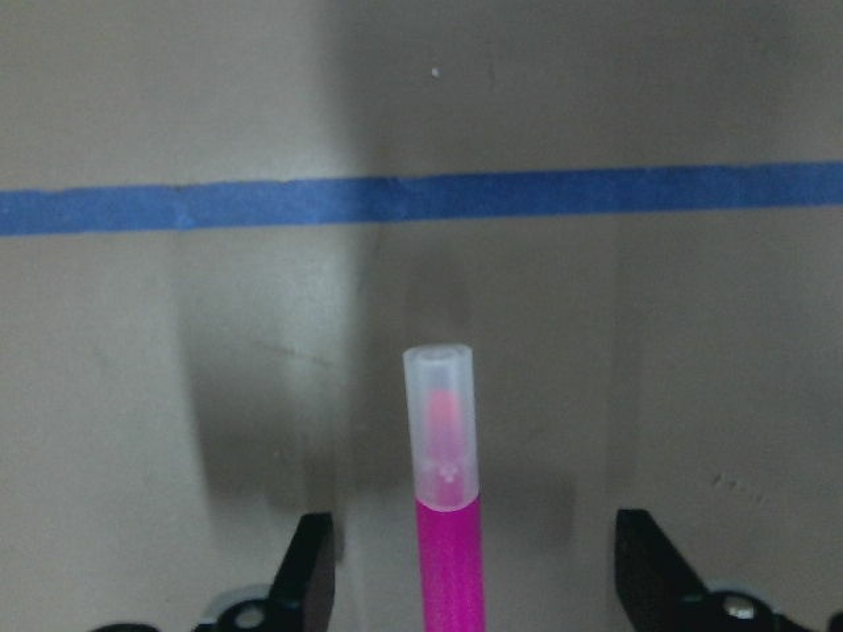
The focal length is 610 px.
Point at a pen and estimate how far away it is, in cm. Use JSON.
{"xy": [437, 369], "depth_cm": 14.0}
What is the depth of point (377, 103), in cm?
13.3
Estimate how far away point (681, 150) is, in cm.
13.8
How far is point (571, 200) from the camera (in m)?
0.14
